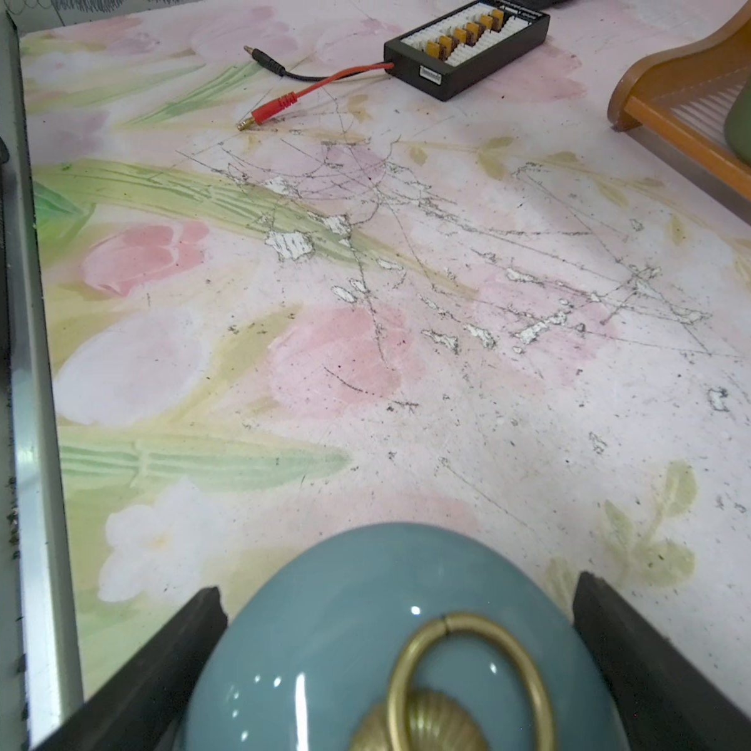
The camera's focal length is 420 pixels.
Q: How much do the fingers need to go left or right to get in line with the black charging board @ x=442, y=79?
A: 3.1 cm right
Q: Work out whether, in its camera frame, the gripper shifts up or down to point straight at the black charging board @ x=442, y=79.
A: up
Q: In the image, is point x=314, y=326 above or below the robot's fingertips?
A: above
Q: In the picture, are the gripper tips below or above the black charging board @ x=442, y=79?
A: below
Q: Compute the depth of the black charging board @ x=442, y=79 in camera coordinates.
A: approximately 31.3 cm
